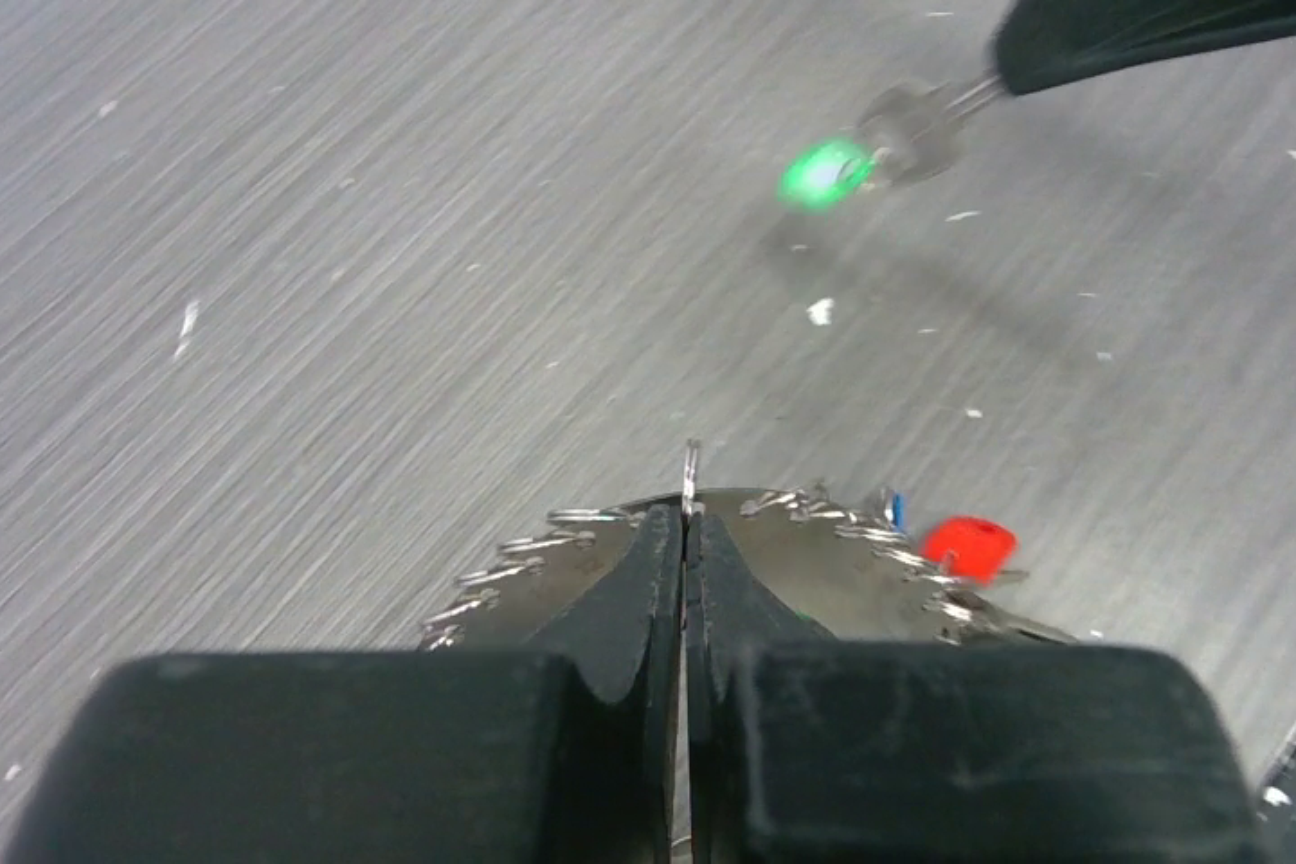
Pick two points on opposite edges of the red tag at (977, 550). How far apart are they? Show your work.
Actual size ≈ 2.4 cm
Endpoints: (932, 528), (1005, 565)
Size in the image = sqrt((1005 - 932)^2 + (565 - 528)^2) = 82 px
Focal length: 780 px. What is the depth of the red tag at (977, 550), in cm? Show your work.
Distance from the camera = focal length * actual size / size in the image = 780 * 2.4 / 82 = 22.8 cm
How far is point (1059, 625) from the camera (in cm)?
23.6
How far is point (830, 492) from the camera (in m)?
0.255
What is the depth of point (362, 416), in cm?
27.8
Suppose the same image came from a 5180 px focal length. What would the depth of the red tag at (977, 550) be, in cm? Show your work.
Distance from the camera = focal length * actual size / size in the image = 5180 * 2.4 / 82 = 151.6 cm
